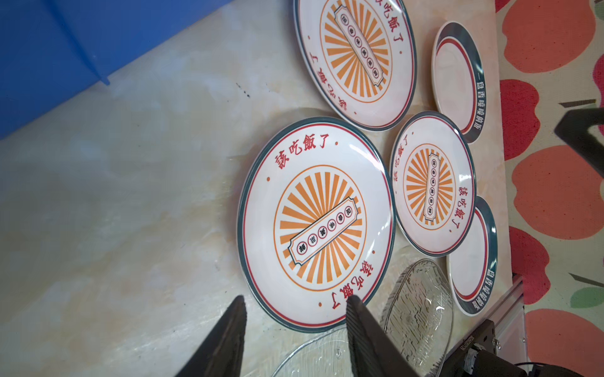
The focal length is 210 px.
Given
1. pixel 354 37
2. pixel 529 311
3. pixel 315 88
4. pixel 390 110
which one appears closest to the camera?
pixel 315 88

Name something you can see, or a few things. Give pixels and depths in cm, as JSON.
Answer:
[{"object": "beige marble-patterned countertop", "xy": [131, 195], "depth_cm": 13.5}, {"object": "sunburst plates", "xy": [315, 225], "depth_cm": 20.4}]

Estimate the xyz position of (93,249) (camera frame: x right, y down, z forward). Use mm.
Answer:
(-121, 36, 125)

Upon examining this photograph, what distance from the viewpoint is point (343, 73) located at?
8.84 inches

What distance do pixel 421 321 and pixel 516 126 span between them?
511 mm

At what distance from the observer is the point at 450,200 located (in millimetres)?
315

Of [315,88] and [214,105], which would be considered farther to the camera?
[315,88]

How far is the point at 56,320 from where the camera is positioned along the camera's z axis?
11.7 centimetres

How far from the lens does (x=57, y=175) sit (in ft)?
0.39

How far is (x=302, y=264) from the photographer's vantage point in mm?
196

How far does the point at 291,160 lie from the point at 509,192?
0.63 metres

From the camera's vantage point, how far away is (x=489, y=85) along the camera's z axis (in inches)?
17.34

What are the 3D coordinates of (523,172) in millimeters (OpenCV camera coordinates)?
(535, -25, 498)

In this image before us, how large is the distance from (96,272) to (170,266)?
3.8 centimetres

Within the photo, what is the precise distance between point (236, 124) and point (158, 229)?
9.1 centimetres

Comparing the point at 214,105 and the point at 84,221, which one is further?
the point at 214,105

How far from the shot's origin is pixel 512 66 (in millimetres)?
501

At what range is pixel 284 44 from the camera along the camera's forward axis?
0.638 feet
